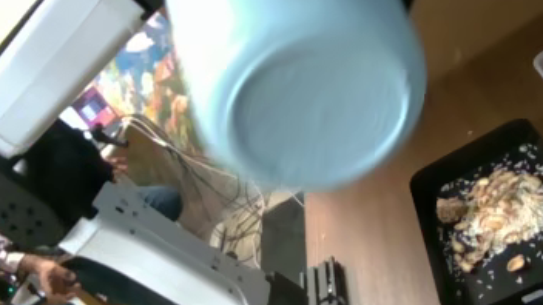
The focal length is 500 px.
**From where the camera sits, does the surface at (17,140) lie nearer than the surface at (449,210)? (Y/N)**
Y.

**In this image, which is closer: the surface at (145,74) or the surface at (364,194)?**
surface at (364,194)

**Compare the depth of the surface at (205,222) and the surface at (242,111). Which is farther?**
surface at (205,222)

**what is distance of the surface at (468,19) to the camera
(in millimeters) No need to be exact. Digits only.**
917

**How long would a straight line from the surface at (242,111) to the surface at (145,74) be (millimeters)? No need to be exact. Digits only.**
2677

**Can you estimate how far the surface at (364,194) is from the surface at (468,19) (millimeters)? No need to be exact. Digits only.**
397

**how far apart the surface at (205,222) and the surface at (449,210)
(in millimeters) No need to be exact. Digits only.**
2408

